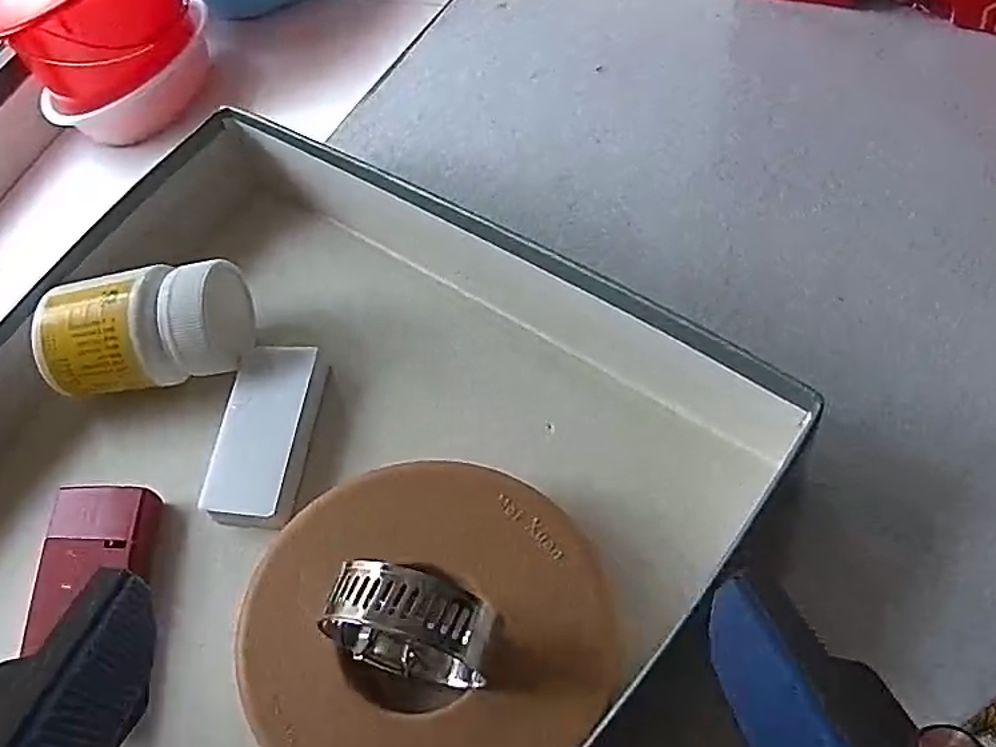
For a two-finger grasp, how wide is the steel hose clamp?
roughly 3.2 centimetres
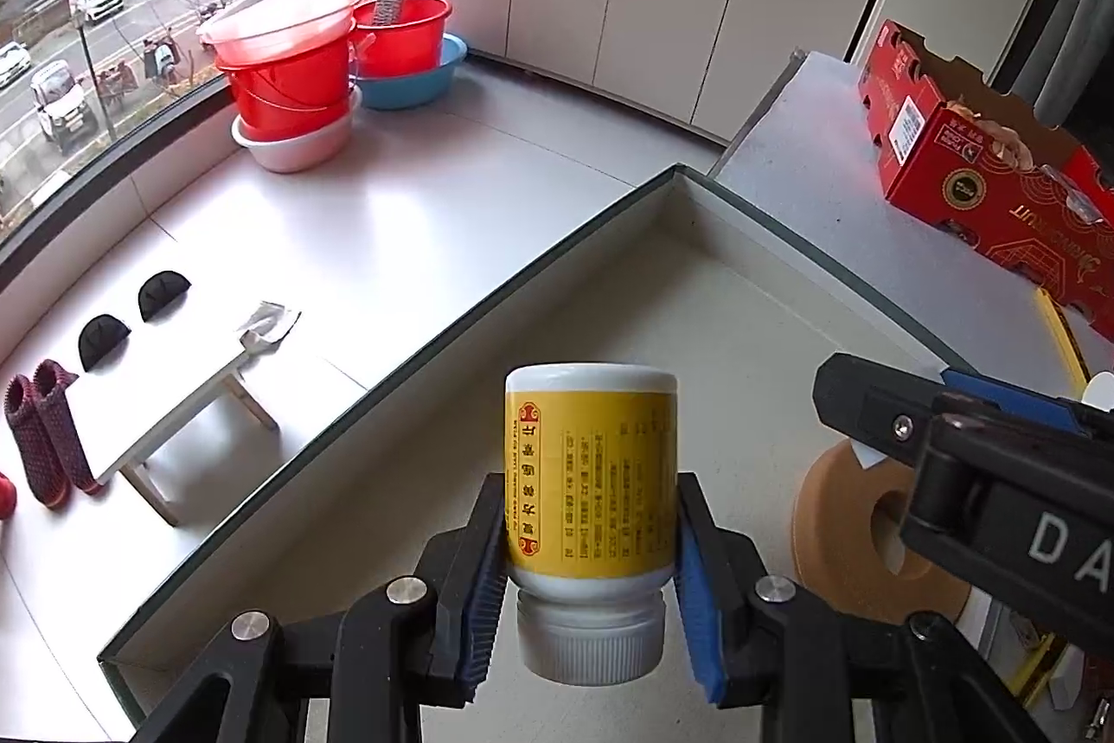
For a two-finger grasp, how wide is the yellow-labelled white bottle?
roughly 3.2 centimetres
